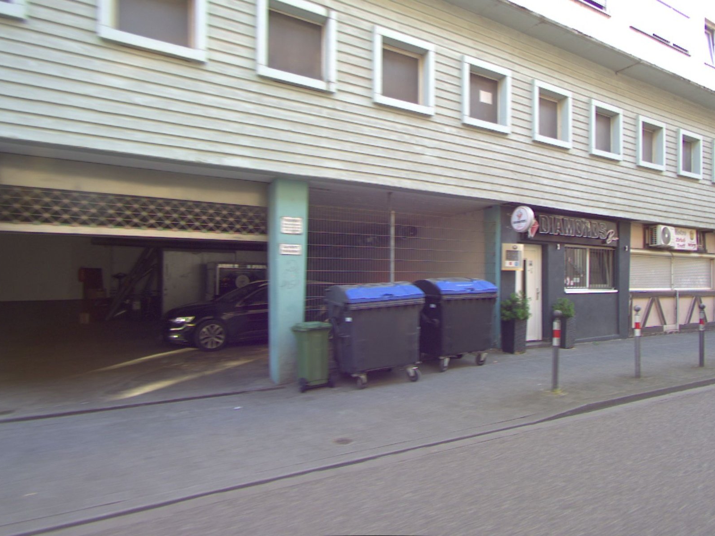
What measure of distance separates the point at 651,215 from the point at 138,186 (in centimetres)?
1167

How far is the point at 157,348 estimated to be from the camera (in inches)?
372

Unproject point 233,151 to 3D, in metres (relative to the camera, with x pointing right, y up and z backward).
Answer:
(-1.69, 1.54, -6.15)

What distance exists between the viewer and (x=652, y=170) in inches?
437

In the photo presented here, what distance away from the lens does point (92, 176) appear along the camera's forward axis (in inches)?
237

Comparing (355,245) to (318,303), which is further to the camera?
(355,245)

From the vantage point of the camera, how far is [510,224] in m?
8.65

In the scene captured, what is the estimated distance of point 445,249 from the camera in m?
10.6

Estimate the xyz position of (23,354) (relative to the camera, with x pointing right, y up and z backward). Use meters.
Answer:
(-6.29, -1.58, -8.64)

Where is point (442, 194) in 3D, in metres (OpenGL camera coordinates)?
(1.62, 1.33, -8.26)

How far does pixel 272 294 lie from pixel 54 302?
11.4 meters

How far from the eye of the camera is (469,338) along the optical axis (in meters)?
7.33

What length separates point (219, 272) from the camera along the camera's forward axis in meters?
14.3

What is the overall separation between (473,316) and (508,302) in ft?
6.09

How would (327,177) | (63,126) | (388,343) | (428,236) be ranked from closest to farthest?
(63,126) → (388,343) → (327,177) → (428,236)

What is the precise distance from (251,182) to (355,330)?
2802 millimetres

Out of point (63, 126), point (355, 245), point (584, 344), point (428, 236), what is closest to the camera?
point (63, 126)

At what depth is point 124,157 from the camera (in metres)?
6.07

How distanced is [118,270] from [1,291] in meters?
3.31

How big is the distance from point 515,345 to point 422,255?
3712 millimetres

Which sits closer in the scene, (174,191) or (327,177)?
(174,191)

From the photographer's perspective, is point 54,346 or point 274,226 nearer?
point 274,226

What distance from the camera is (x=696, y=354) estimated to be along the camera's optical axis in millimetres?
7424
